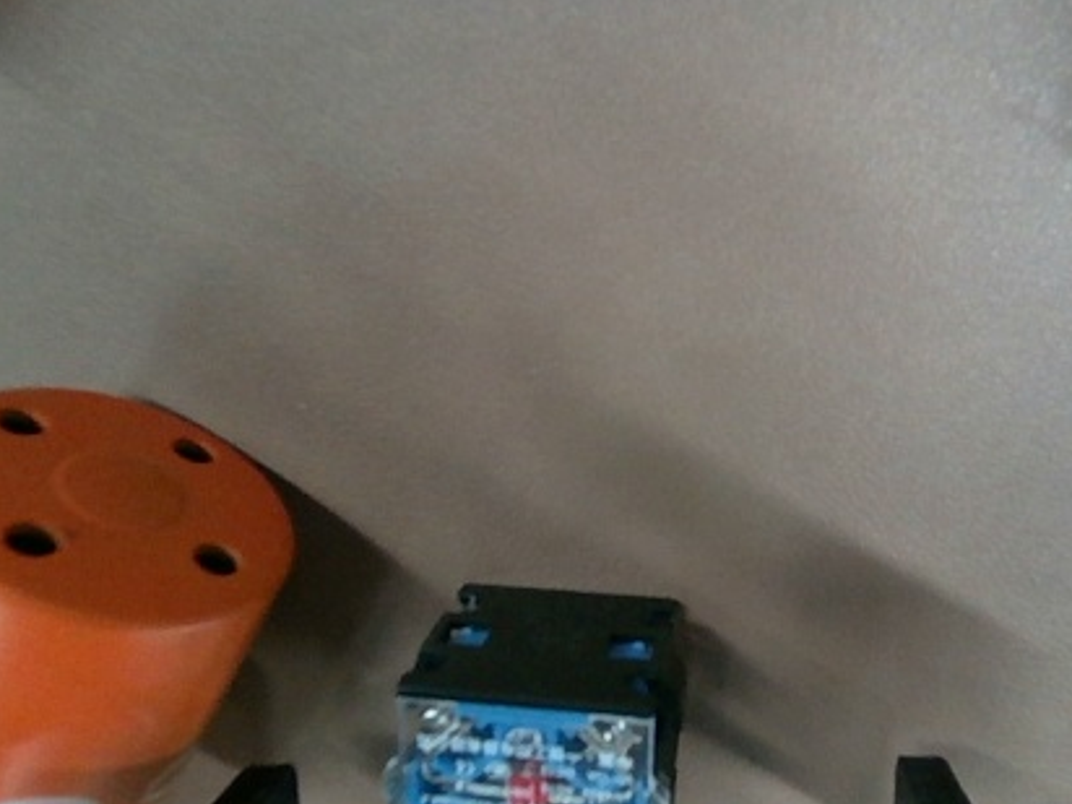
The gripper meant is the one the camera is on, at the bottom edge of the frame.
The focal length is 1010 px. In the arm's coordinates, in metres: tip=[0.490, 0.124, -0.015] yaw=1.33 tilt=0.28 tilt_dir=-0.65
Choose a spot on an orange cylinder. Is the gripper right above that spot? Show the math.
Orange cylinder: at (76, 560)
Where the gripper would land: (603, 782)
Gap right in the image ~ -0.051 m
Gap up in the image ~ 0.061 m
Image right, in the arm's axes = (cos(yaw), sin(yaw)) = (cos(1.33), sin(1.33)) = (0.238, 0.971)
Image up, in the arm's axes = (-sin(yaw), cos(yaw)) = (-0.971, 0.238)
Move = gap right * image right + gap up * image up = -0.051 * (0.238, 0.971) + 0.061 * (-0.971, 0.238) = (-0.071, -0.035) m
New position = tip + move = (0.490, 0.124) + (-0.071, -0.035) = (0.419, 0.089) m
Distance to move = sqrt((-0.071)**2 + (-0.035)**2) = 0.079 m
Lined up (within 0.02 m)? 0.079 >= 0.02, so no
